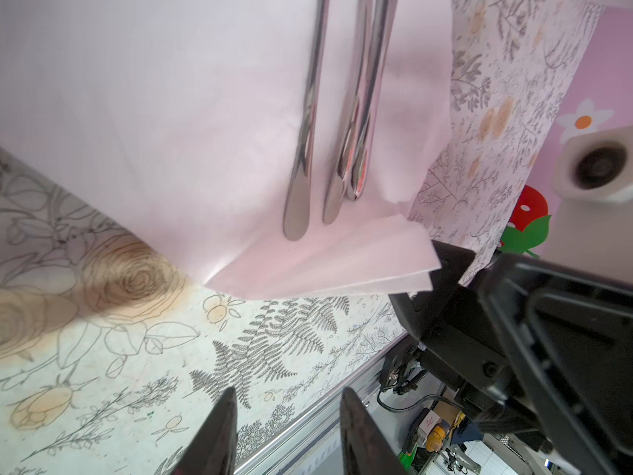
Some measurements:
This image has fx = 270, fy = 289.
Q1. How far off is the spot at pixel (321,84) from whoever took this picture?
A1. About 5 inches.

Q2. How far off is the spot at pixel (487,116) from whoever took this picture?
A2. About 11 inches.

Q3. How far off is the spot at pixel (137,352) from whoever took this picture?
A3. About 4 inches.

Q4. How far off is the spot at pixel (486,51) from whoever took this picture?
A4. About 9 inches.

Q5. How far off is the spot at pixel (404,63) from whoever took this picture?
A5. About 6 inches.

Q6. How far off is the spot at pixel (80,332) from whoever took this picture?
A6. About 4 inches.

